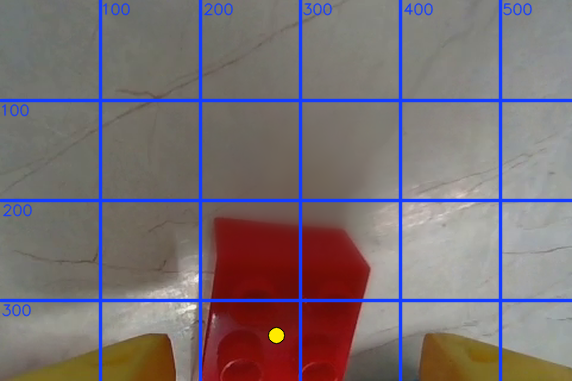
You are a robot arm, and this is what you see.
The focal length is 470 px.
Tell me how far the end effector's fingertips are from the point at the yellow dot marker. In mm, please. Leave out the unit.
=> 6
